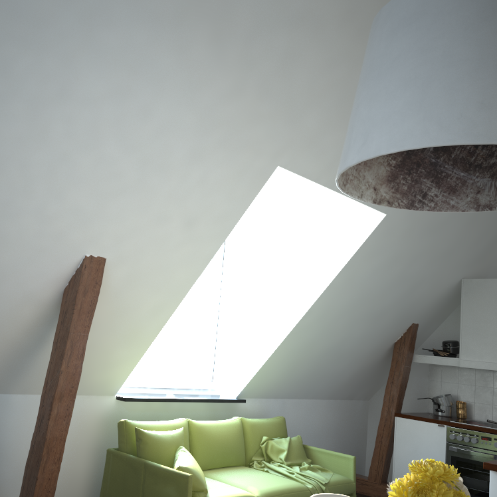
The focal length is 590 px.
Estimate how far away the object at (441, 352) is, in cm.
644.3
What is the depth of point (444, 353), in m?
6.335
